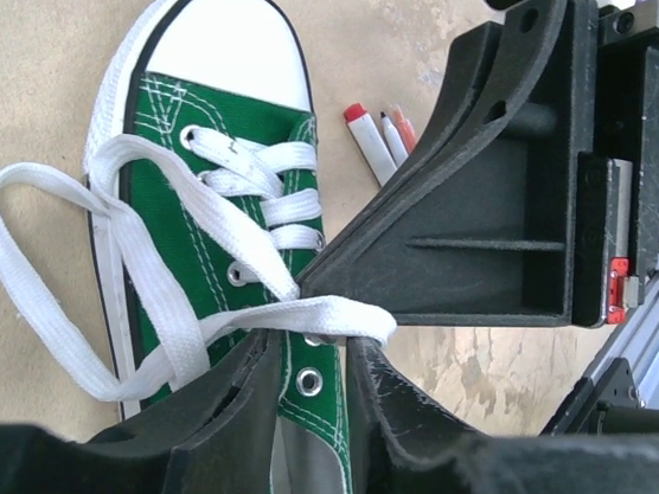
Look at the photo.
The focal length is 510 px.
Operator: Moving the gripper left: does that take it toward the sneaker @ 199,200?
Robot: yes
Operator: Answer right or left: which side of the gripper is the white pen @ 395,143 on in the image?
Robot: right
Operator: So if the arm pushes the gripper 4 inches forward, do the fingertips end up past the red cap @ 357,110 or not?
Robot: no
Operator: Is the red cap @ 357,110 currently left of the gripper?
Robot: no
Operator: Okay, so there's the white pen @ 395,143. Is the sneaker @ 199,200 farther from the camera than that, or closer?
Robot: closer
